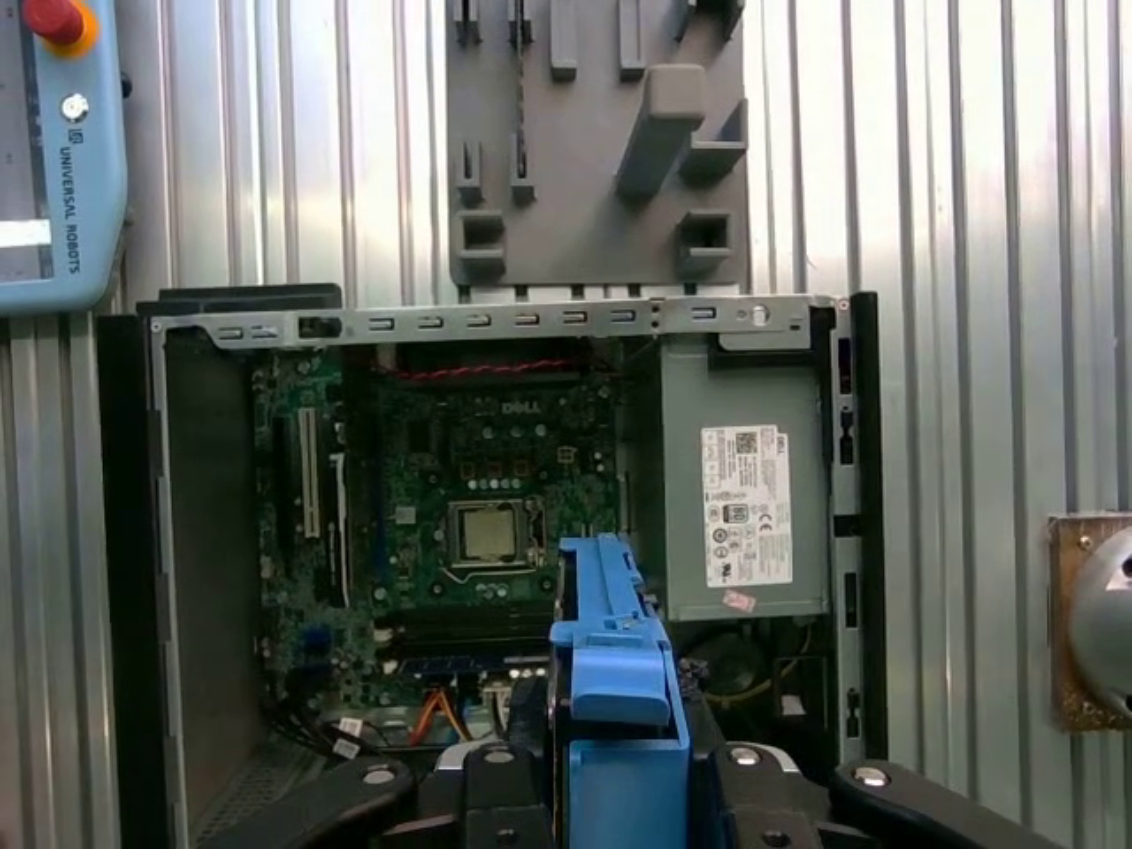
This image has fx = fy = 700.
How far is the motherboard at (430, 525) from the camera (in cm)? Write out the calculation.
Physical size ≈ 24.2 cm
Edge pixels: (258, 531), (617, 519)
Size in pixels = √((617 - 258)² + (531 - 519)²) = 359 px
Distance from the camera = focal length × physical size / size in pixels = 700 × 24.2 / 359 = 47.2 cm
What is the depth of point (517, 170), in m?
0.46
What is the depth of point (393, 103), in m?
0.48
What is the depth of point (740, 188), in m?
0.49
